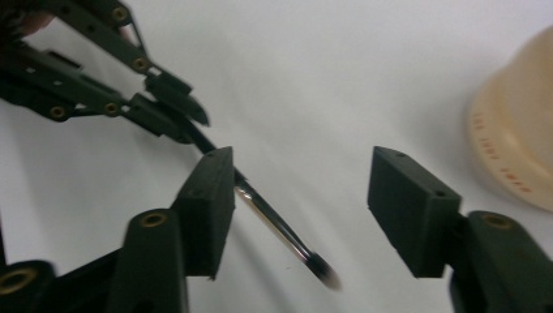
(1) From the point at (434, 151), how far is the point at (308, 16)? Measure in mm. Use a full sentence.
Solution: The direct distance between the point at (434, 151) and the point at (308, 16) works out to 148 millimeters.
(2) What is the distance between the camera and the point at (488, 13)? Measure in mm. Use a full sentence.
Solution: The point at (488, 13) has a depth from the camera of 229 millimeters.
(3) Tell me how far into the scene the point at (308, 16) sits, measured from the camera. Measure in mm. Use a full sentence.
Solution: In this image, the depth of the point at (308, 16) is roughly 238 millimeters.
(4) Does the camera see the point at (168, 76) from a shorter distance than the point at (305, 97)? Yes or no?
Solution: yes
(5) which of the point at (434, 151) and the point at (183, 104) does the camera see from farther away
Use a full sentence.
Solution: Between the point at (434, 151) and the point at (183, 104), the greater distance from the camera belongs to the point at (434, 151).
